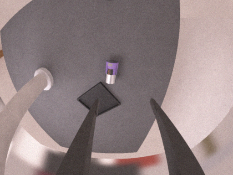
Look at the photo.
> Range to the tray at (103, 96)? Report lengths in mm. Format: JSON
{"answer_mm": 315}
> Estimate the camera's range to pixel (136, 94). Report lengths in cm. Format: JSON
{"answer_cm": 31.5}
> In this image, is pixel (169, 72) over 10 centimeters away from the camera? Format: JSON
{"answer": true}
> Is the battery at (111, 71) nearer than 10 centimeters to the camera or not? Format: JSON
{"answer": false}
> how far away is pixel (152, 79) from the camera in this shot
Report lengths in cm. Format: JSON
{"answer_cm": 28.4}
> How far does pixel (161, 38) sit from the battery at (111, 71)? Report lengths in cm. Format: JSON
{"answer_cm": 17.3}
